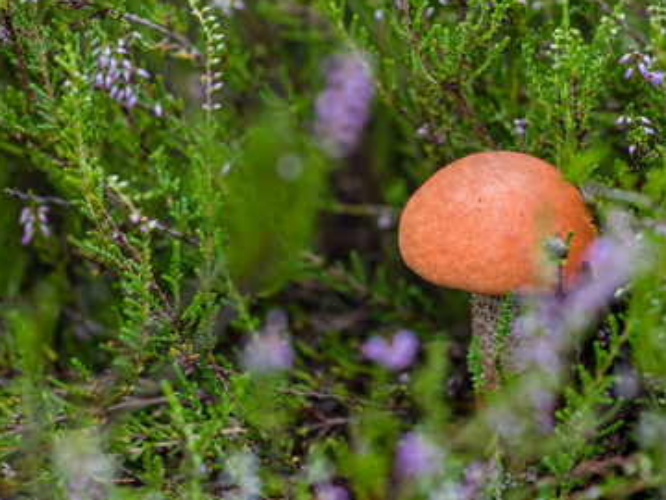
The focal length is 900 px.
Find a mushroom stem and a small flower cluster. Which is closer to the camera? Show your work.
Mushroom stem: pixel (491, 337), depth ~ 34.2 cm
Small flower cluster: pixel (211, 45), depth ~ 30.4 cm
Compare the depths: 30.4 < 34.2
Closer to the camera: small flower cluster
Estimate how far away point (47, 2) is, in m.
0.309
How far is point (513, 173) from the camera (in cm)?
30.3
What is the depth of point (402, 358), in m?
0.399
